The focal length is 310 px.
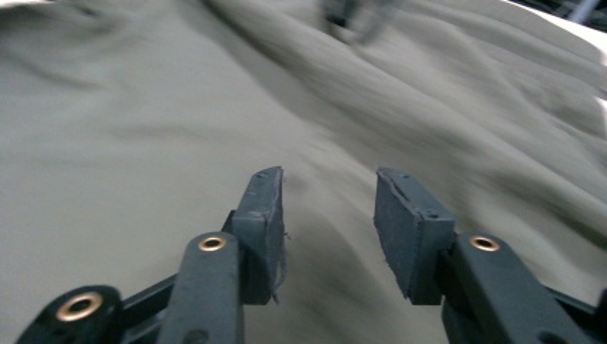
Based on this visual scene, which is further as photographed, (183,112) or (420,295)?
(183,112)

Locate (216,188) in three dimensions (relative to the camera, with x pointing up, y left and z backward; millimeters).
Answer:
(-9, 47, -170)

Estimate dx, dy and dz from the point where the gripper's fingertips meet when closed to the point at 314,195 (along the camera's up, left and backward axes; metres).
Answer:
(-0.006, 0.003, -0.057)

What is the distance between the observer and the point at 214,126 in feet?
0.648

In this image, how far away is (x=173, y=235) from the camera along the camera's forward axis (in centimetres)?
15.3

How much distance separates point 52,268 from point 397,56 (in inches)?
10.21

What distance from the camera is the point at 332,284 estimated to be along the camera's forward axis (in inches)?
5.60

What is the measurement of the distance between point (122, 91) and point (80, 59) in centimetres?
5.6

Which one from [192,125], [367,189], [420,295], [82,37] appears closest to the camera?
[420,295]

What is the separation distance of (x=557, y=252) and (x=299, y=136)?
15.0 centimetres

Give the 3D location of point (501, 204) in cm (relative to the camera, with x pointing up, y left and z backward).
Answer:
(-1.8, -11.0, -17.1)

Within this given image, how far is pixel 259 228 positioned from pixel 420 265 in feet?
0.132

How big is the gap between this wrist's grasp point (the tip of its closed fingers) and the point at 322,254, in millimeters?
50

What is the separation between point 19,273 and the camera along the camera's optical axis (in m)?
0.139

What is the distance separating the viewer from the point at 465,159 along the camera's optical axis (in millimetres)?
186

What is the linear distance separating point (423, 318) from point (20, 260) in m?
0.184

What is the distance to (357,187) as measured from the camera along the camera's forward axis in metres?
0.173

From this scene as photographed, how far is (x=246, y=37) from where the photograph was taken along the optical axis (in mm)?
252

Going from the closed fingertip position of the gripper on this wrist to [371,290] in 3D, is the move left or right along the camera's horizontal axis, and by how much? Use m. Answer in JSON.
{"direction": "right", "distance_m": 0.022}

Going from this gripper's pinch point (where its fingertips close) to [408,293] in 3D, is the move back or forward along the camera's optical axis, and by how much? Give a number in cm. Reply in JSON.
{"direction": "back", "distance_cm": 3.2}

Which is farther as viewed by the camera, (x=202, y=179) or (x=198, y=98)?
(x=198, y=98)

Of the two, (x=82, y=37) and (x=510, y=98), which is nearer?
(x=510, y=98)

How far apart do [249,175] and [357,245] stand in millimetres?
70

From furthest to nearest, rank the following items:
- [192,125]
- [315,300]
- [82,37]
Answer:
[82,37] > [192,125] > [315,300]

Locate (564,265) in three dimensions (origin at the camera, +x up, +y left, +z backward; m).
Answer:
(-0.046, -0.128, -0.151)

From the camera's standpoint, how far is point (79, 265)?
14.2cm

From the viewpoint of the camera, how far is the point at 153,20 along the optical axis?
0.891ft
